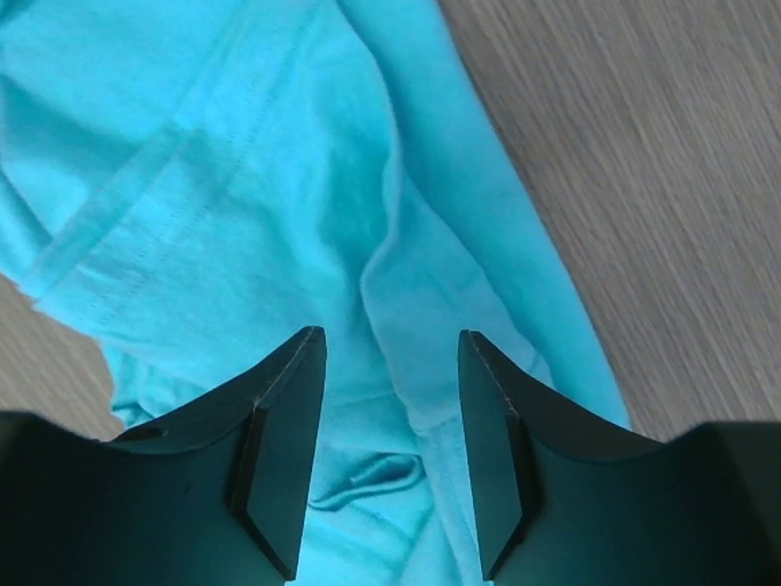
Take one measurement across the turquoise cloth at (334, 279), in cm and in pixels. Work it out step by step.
Physical size ≈ 20.7 cm
Edge pixels: (12, 279), (569, 279)
Size in pixels = 569 - 12 = 557 px
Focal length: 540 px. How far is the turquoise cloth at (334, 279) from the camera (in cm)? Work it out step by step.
Depth = focal length · physical size / size in pixels = 540 · 20.7 / 557 = 20.1 cm
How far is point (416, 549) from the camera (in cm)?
20.1
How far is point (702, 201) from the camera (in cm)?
21.0
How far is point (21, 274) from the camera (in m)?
0.19
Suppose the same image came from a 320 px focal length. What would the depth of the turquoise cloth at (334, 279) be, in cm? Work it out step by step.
Depth = focal length · physical size / size in pixels = 320 · 20.7 / 557 = 11.9 cm
